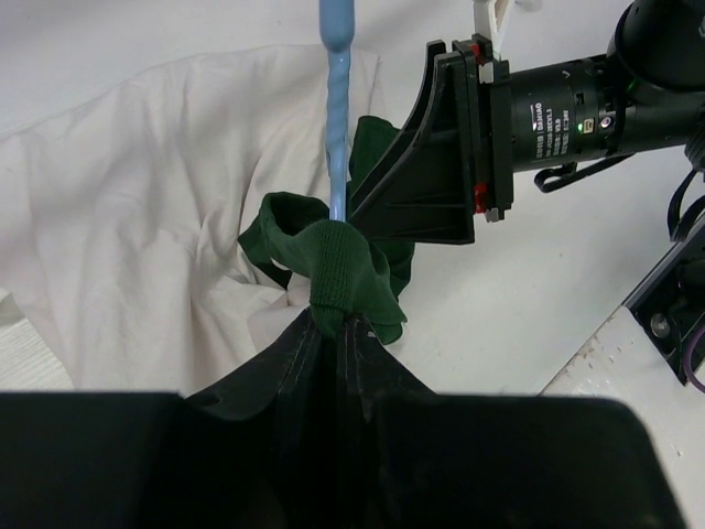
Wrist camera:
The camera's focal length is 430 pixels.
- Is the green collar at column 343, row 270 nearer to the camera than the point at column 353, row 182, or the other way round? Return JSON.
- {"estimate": "green collar at column 343, row 270"}
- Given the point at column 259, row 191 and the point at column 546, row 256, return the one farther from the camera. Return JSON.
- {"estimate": "point at column 546, row 256"}
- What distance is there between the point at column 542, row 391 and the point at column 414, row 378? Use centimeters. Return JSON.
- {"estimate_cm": 43.3}
